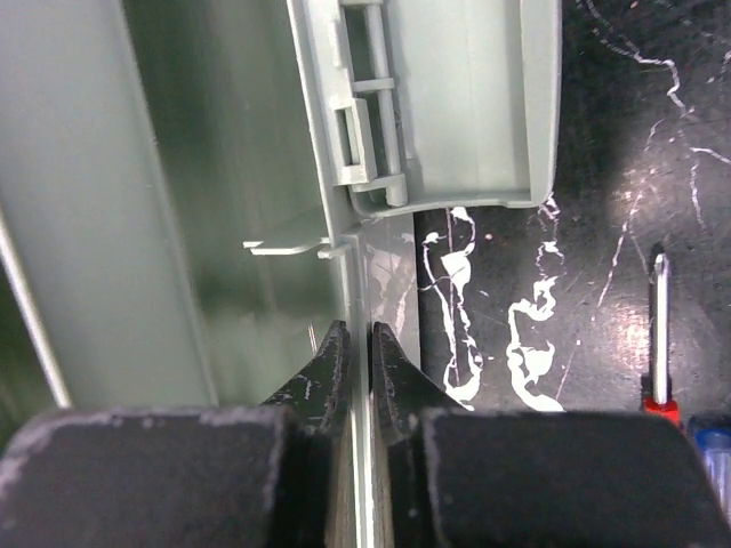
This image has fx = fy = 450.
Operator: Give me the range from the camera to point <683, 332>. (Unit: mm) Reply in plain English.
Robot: From where the picture was taken, point <683, 332> is about 191 mm away.
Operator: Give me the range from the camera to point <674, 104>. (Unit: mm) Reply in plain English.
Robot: From where the picture was taken, point <674, 104> is about 167 mm away.
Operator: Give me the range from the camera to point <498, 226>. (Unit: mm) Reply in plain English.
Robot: From where the picture was taken, point <498, 226> is about 211 mm away.
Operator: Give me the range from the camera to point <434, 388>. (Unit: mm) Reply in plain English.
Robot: From where the picture was taken, point <434, 388> is about 91 mm away.
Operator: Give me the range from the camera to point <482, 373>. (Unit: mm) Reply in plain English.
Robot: From where the picture was taken, point <482, 373> is about 241 mm away.
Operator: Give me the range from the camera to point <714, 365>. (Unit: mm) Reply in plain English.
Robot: From where the picture was taken, point <714, 365> is about 191 mm away.
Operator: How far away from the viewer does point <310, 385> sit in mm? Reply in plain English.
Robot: The z-distance from the camera to point <310, 385> is 93 mm.
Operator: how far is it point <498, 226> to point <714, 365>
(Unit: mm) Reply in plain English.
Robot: Point <498, 226> and point <714, 365> are 110 mm apart.
